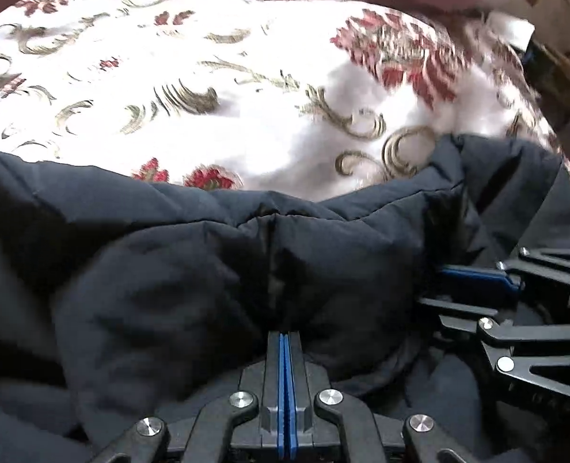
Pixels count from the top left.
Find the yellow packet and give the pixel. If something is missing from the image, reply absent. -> absent
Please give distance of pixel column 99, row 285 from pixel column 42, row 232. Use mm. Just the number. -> 33
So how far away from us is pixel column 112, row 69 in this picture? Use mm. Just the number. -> 179
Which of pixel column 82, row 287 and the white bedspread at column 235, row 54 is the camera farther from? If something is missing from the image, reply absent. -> white bedspread at column 235, row 54
